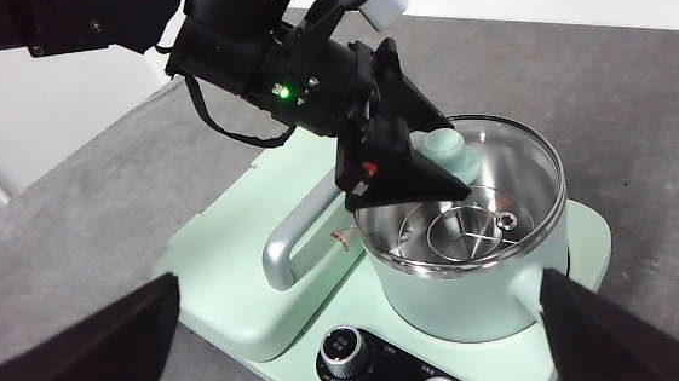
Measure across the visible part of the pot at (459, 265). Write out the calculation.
Real size ≈ 16.4 cm
Opposite edges: (398, 311), (558, 157)
Size in pixels = √((558 - 398)² + (311 - 157)²) = 222 px
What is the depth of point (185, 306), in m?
0.47
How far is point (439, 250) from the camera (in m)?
0.42
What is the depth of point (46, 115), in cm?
150.0
